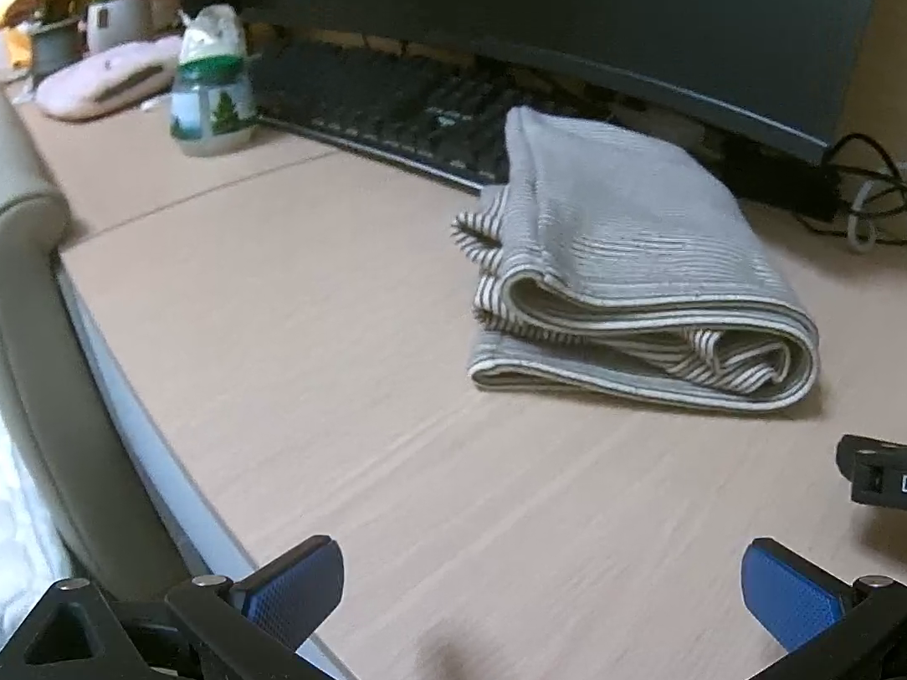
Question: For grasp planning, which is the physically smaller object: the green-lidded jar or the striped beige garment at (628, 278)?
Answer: green-lidded jar

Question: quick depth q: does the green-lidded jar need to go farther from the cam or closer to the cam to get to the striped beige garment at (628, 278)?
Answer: closer

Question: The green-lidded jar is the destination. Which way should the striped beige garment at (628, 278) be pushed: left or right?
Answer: left

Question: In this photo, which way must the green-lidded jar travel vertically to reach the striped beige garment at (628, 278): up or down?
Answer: down

